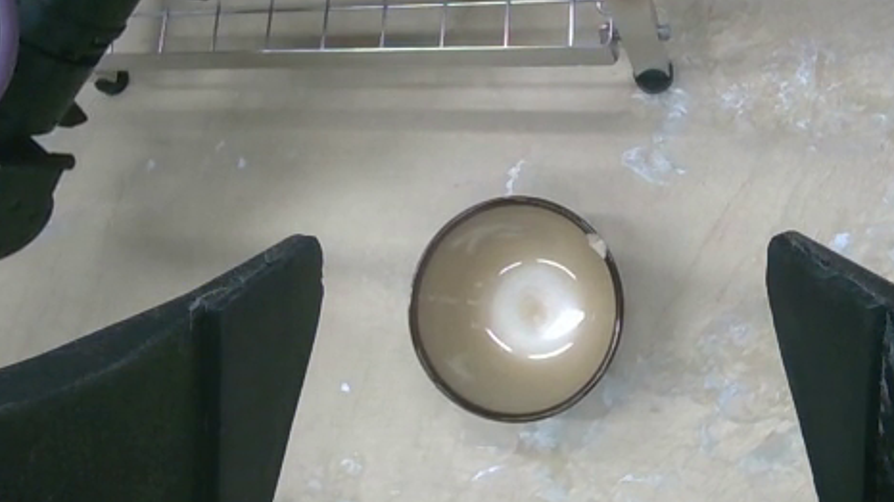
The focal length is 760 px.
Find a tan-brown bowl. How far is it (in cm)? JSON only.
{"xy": [517, 307], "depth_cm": 42.9}
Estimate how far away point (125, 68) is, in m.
0.495
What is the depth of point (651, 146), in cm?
44.1
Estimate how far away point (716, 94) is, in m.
0.439
